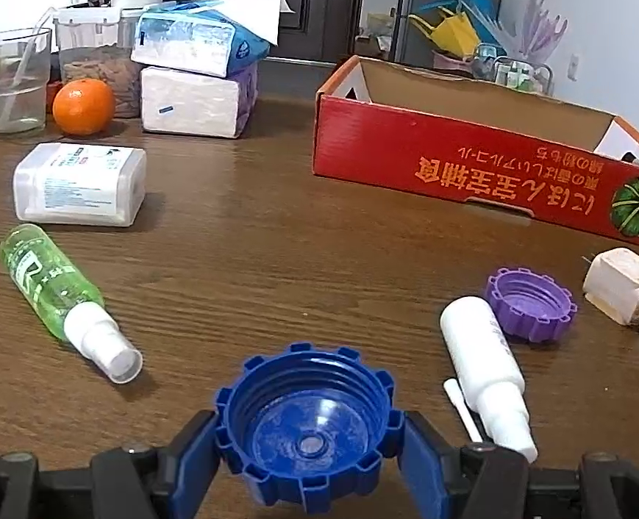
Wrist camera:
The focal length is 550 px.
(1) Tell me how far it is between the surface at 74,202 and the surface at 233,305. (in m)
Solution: Estimated: 0.136 m.
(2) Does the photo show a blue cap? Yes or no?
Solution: yes
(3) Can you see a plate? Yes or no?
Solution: no
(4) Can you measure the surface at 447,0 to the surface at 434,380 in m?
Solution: Best guess: 2.798 m.
